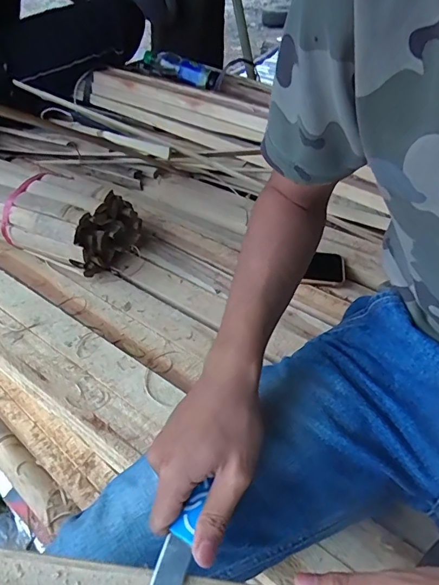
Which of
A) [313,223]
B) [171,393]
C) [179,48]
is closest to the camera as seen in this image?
[313,223]

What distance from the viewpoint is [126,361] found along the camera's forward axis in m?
0.539

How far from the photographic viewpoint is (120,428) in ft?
1.549

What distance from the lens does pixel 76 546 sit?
1.073 feet

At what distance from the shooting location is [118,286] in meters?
0.675

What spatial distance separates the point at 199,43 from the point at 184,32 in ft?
0.205

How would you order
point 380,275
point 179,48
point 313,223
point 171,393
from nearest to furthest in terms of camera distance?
point 313,223
point 171,393
point 380,275
point 179,48

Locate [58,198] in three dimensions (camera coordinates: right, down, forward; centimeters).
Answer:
(-24.2, -14.2, 64.3)

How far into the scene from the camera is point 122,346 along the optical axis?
580 millimetres

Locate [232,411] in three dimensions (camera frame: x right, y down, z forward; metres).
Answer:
(0.009, 0.084, 0.301)

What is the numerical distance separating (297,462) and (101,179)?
29.86 inches

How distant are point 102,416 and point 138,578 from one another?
23.2cm

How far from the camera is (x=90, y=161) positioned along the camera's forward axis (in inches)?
36.42

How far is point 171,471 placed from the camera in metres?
0.282

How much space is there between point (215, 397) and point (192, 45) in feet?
4.812

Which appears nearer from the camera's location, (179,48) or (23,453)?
(23,453)

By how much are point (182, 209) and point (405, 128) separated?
62.5cm

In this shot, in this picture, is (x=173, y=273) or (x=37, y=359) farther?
(x=173, y=273)

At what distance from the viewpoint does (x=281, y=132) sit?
0.339m

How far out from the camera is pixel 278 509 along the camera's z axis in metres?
0.337

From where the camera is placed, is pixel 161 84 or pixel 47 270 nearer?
pixel 47 270

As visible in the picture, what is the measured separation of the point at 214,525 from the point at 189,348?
0.310 metres

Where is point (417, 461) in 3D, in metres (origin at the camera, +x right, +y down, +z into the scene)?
(0.160, 0.137, 0.344)
